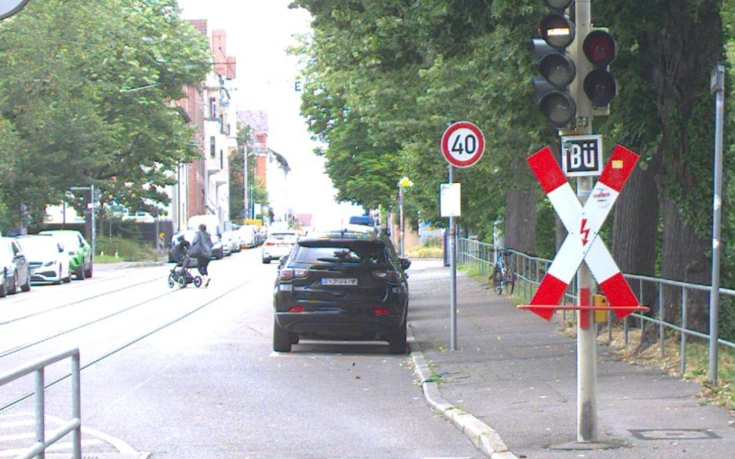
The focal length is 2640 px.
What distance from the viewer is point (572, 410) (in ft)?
74.3

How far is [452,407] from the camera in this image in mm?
24767

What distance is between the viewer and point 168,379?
29.4 metres

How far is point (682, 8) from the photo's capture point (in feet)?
94.0

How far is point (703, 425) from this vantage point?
2062cm

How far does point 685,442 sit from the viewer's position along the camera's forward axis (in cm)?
1919

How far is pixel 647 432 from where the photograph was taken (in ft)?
65.4

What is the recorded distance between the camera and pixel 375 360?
33363mm

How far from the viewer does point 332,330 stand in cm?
3506
